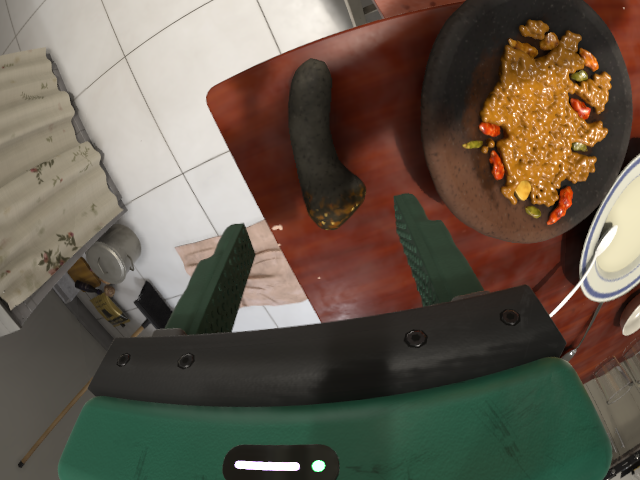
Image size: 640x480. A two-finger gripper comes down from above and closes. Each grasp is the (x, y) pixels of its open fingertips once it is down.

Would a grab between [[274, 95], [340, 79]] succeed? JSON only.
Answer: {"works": false, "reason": "off_balance"}

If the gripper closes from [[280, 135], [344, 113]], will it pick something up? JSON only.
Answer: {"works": true}

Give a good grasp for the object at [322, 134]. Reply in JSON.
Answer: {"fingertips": [[282, 152], [345, 133]]}

